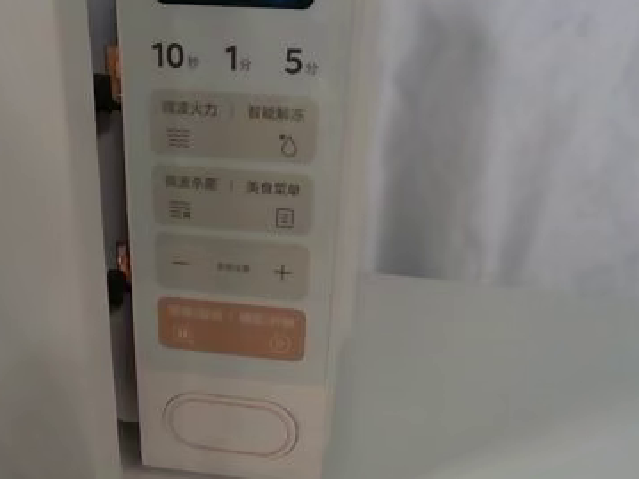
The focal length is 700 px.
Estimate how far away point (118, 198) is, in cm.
26.4
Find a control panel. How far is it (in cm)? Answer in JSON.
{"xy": [234, 187], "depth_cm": 25.1}
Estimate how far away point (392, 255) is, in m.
0.64
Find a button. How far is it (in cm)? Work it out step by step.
Position in the image: (232, 428)
Edges: (165, 417), (298, 431)
Size in pixels = √((298 − 165)² + (431 − 417)²) = 134 px
Actual size ≈ 5.7 cm
Distance = focal length × actual size / size in pixels = 700 × 5.7 / 134 = 29.8 cm
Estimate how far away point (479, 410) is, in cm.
38.4
